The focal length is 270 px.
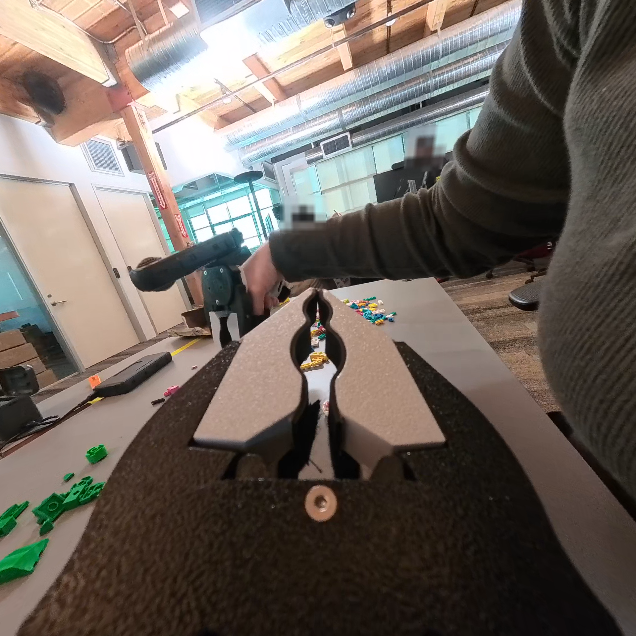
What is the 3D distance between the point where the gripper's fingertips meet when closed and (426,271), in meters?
0.21

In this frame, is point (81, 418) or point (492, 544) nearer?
point (492, 544)

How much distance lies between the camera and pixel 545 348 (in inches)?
5.73

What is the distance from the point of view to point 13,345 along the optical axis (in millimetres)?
2913

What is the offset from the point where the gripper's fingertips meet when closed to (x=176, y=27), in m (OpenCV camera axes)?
(-1.185, -2.407, 2.076)

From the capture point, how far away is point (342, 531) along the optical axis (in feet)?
0.15

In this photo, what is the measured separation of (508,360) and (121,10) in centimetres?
457.0

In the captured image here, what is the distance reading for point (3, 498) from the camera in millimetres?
255

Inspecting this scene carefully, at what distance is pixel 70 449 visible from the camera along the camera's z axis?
31.2 cm

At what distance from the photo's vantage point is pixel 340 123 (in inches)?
191.46

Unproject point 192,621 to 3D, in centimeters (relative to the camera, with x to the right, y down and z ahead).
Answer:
(-1.8, 4.3, 3.7)

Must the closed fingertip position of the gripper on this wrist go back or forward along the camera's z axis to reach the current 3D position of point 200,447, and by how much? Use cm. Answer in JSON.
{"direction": "back", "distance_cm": 8.9}

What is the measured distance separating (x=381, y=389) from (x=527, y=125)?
0.784 ft

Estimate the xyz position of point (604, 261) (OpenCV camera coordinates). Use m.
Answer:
(0.119, -0.024, 0.111)

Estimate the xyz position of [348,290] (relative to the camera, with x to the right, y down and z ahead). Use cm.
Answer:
(9.2, -8.4, 80.9)

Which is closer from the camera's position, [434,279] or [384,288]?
[434,279]

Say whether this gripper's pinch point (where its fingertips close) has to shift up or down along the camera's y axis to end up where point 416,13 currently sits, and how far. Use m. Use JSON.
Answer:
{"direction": "up", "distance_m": 4.178}

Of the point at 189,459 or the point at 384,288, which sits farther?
the point at 384,288

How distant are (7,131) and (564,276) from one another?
518.5 centimetres

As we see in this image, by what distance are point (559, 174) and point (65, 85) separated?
5.21m

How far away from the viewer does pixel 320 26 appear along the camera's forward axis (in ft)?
11.39

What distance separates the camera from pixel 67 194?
361.2 cm

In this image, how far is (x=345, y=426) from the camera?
7.0 cm

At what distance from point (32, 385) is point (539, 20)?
0.68 m

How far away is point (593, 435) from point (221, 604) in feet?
0.54

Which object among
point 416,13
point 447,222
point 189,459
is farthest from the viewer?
point 416,13

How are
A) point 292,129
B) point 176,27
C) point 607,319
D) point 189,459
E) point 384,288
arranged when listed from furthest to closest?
point 292,129 > point 176,27 > point 384,288 > point 607,319 > point 189,459
